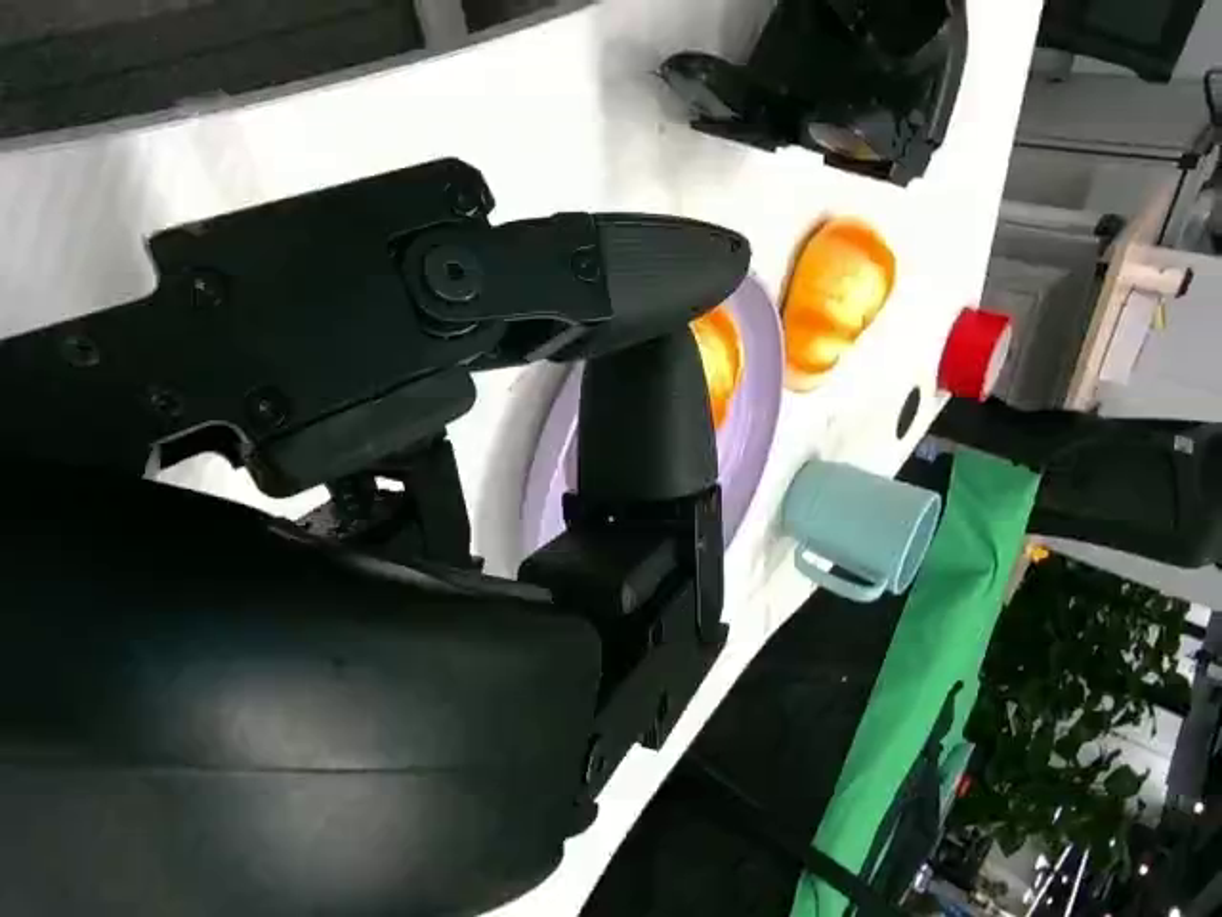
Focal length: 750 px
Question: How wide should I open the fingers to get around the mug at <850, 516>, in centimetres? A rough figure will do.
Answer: 11 cm.

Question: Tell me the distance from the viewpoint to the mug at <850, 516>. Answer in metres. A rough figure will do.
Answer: 0.55 m.

